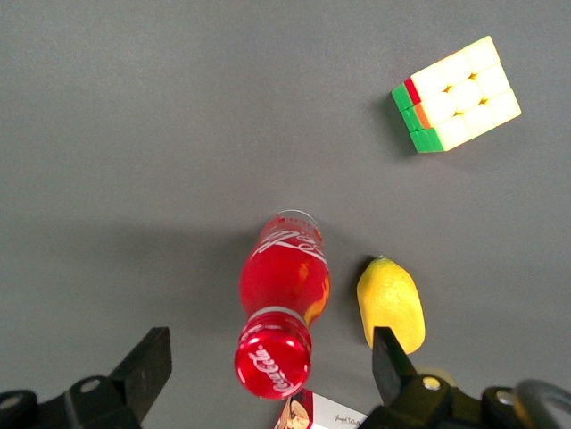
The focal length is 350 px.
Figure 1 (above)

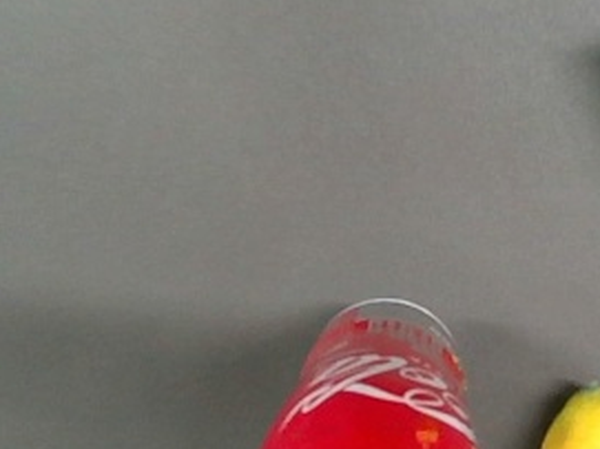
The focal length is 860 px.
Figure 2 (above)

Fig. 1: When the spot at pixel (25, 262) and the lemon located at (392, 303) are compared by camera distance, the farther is the spot at pixel (25, 262).
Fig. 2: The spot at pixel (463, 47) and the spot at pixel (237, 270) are 124 mm apart.
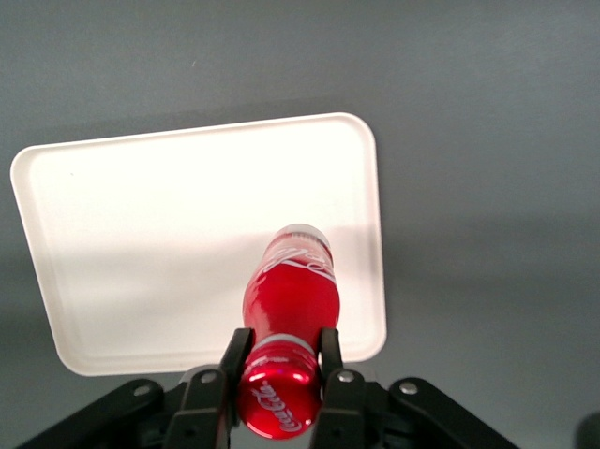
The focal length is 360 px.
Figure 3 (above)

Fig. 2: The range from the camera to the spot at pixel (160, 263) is 350 mm.
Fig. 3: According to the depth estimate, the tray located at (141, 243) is 391 mm from the camera.
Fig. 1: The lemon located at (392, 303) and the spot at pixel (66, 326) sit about 300 mm from each other.
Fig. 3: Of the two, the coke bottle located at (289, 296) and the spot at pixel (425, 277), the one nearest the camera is the coke bottle located at (289, 296).
